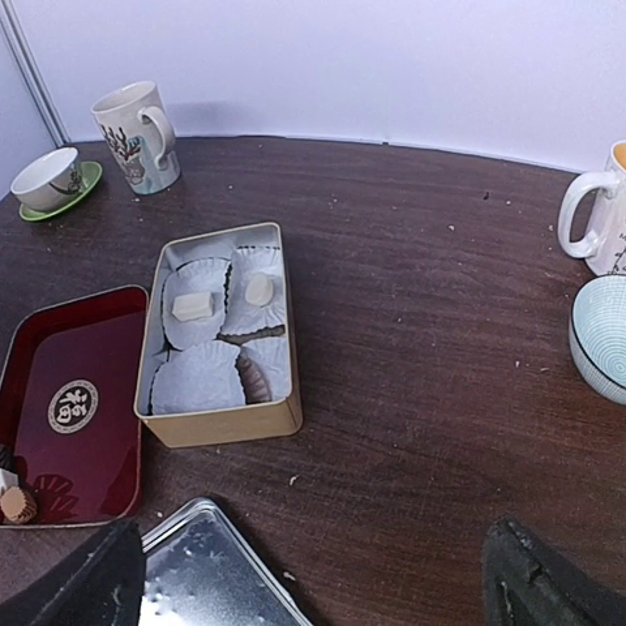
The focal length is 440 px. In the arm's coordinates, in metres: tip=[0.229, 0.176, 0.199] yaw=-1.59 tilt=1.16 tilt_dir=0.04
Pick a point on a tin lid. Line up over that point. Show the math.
Tin lid: pixel (209, 579)
Where the gripper would land: (355, 604)
Gap right in the image ≈ -0.094 m
Gap up in the image ≈ 0.018 m
Image right, in the arm's axes = (cos(yaw), sin(yaw)) = (cos(-1.59), sin(-1.59)) = (-0.019, -1.000)
Image up, in the arm's axes = (-sin(yaw), cos(yaw)) = (1.000, -0.019)
Move = gap right × image right + gap up × image up = -0.094 × (-0.019, -1.000) + 0.018 × (1.000, -0.019) = (0.020, 0.094) m
New position = tip + move = (0.229, 0.176) + (0.020, 0.094) = (0.249, 0.270) m
Distance to move = √(0.020² + 0.094²) = 0.096 m
Lined up to begin with (within 0.02 m)? 0.096 ≥ 0.02, so no
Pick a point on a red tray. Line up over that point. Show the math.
Red tray: pixel (67, 420)
Where the gripper would land: (355, 604)
Gap right in the image ≈ -0.243 m
Gap up in the image ≈ 0.143 m
Image right, in the arm's axes = (cos(yaw), sin(yaw)) = (cos(-1.59), sin(-1.59)) = (-0.019, -1.000)
Image up, in the arm's axes = (-sin(yaw), cos(yaw)) = (1.000, -0.019)
Move = gap right × image right + gap up × image up = -0.243 × (-0.019, -1.000) + 0.143 × (1.000, -0.019) = (0.148, 0.240) m
New position = tip + move = (0.229, 0.176) + (0.148, 0.240) = (0.377, 0.416) m
Distance to move = √(0.148² + 0.240²) = 0.282 m
Lined up to begin with (within 0.02 m)? 0.282 ≥ 0.02, so no
